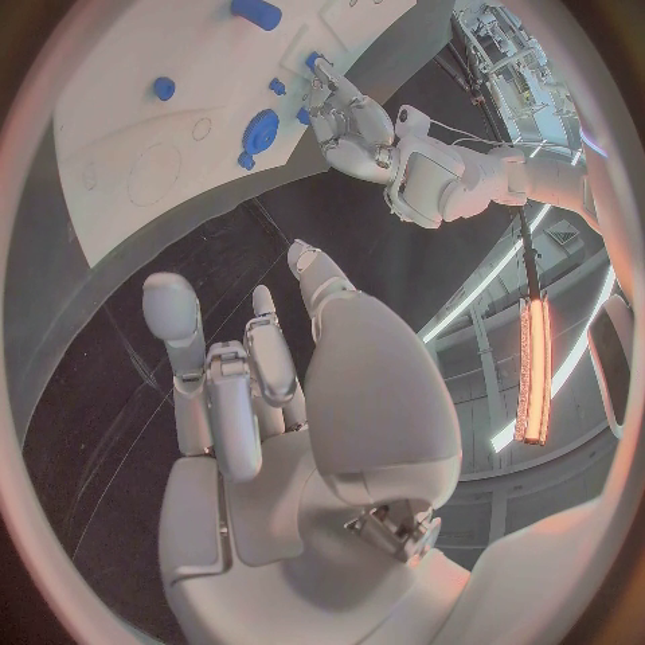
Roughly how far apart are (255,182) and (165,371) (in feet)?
1.993

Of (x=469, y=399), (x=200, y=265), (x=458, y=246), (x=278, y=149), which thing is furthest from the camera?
(x=469, y=399)

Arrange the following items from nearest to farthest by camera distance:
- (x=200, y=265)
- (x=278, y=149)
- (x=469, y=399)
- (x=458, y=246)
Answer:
(x=278, y=149) → (x=200, y=265) → (x=458, y=246) → (x=469, y=399)

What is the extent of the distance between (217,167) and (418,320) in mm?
1303

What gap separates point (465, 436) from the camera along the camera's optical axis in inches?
79.52

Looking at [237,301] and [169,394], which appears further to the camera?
[237,301]

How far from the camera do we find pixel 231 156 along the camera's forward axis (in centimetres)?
20.0

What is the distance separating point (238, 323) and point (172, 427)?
1.482ft

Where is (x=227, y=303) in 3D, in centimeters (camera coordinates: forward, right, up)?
(75.1, -39.8, 6.9)

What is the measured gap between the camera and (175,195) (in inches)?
6.33

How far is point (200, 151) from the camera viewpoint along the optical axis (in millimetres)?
146

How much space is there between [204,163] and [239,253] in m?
0.705

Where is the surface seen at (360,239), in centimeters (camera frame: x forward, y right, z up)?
(101.2, 26.3, 39.2)

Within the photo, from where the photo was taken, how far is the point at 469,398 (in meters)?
2.056

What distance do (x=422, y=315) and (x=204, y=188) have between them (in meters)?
1.305

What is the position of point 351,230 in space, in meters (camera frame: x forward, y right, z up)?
(0.996, 0.204, 0.431)

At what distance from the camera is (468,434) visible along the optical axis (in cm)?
201.3

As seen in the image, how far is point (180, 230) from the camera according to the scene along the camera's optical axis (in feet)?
0.732

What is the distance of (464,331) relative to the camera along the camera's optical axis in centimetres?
207.6

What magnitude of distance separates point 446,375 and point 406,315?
5.617 feet

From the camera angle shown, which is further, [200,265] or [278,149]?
[200,265]

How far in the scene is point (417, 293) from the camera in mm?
1090

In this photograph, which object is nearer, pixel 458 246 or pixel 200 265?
pixel 200 265
